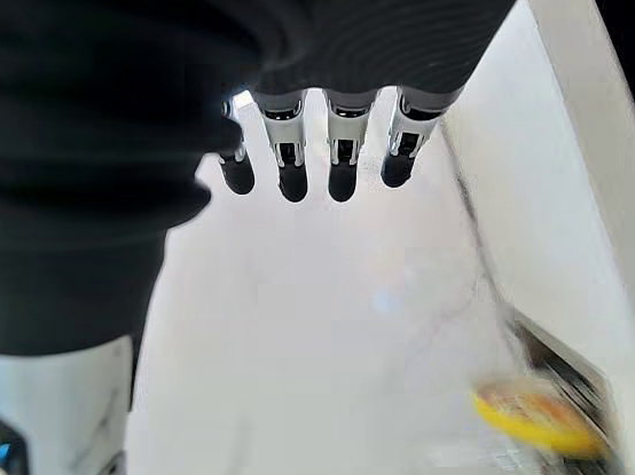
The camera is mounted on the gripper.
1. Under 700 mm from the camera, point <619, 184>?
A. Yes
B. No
A.
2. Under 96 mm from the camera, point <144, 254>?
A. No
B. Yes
B.
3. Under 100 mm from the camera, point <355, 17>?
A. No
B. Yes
B.
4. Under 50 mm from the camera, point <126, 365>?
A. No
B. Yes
A.
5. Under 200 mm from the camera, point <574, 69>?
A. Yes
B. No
B.
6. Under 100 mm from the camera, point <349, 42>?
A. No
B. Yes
B.
